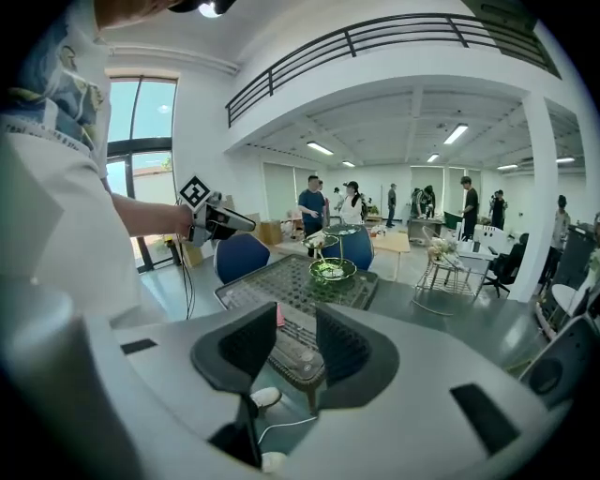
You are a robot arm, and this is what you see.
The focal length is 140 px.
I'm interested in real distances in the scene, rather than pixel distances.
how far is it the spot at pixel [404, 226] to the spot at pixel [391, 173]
2.20 metres.
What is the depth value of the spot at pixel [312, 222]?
2.64 metres.
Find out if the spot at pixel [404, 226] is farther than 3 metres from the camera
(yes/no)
Yes.
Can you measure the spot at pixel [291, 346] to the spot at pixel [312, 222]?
2.36 metres.
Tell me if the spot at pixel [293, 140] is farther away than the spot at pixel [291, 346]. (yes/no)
Yes.
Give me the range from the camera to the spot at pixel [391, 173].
4.93 metres.
